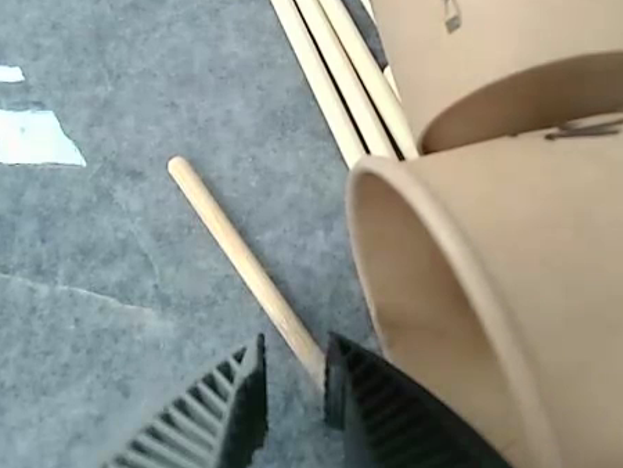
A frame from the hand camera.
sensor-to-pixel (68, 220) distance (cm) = 16.1
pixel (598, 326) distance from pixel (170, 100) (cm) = 12.8
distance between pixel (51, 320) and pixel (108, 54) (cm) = 7.4
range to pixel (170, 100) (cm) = 17.0
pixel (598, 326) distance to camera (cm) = 7.7
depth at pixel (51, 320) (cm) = 15.4
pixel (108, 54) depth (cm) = 17.5
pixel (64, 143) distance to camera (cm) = 16.8
